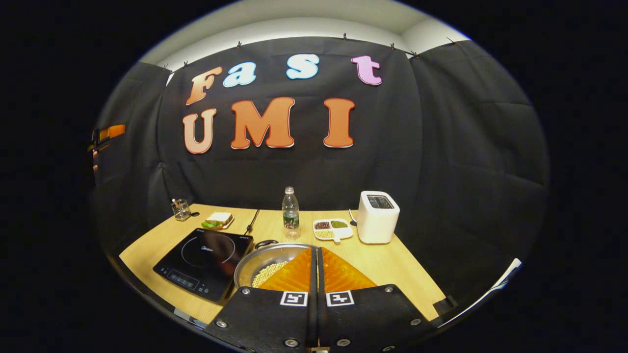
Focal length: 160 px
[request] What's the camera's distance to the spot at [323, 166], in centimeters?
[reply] About 77.3 centimeters from the camera.
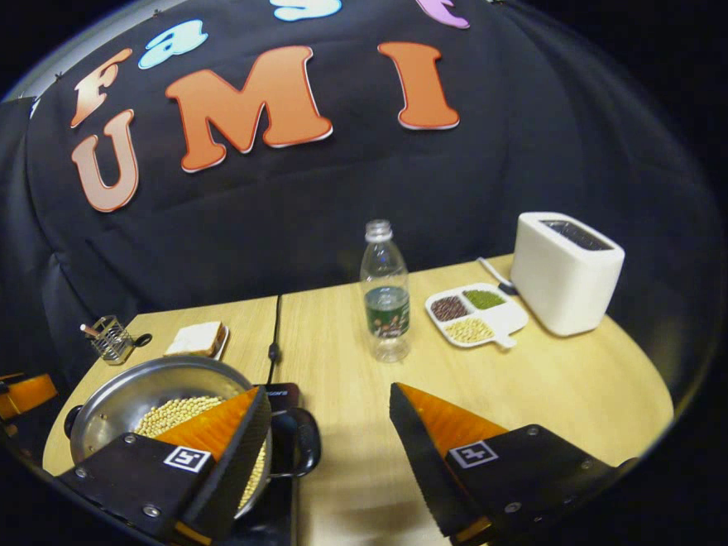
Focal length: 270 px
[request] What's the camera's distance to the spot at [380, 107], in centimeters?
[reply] About 44.8 centimeters from the camera.
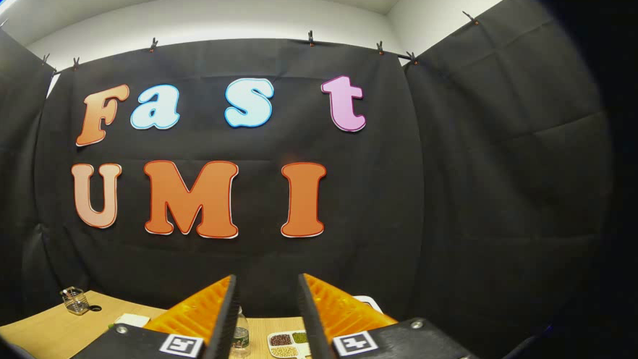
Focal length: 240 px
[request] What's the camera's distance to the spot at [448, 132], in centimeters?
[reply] About 82.7 centimeters from the camera.
